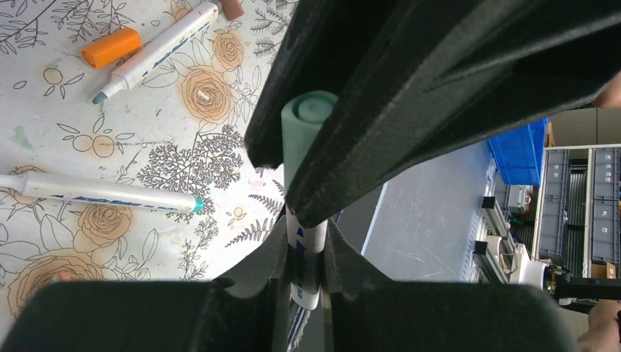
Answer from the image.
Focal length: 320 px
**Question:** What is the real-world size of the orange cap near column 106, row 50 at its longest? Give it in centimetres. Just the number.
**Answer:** 3.2

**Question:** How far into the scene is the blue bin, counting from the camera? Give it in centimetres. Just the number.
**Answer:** 71.4

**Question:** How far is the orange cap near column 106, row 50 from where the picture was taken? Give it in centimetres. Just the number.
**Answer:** 17.4

